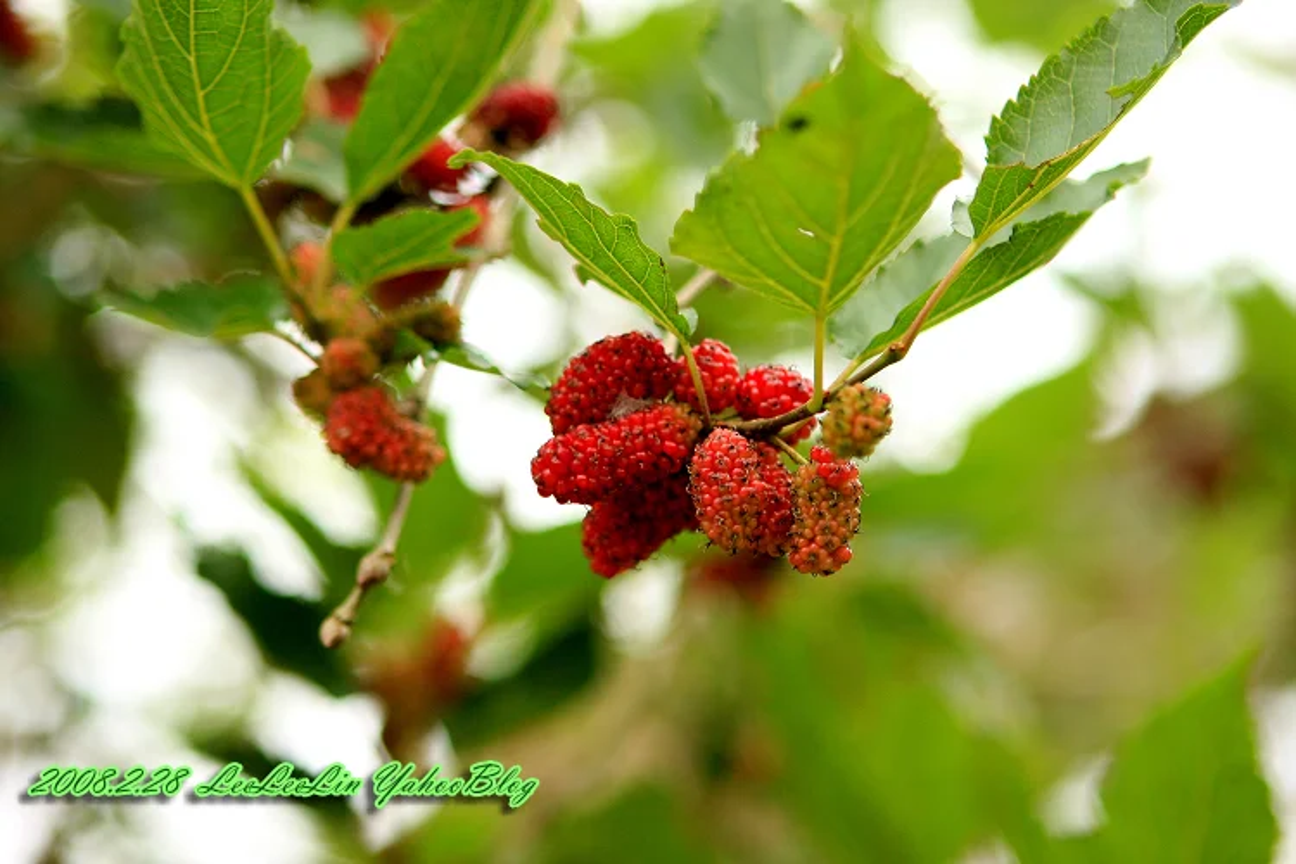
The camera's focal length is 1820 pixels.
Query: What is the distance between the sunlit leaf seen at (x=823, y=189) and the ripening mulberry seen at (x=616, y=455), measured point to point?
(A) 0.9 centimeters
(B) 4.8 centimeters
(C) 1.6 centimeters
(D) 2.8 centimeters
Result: B
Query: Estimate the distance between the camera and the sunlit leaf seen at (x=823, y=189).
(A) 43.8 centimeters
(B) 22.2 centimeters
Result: B
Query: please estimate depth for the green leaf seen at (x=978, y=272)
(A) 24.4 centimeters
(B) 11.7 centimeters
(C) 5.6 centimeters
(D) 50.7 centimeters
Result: A
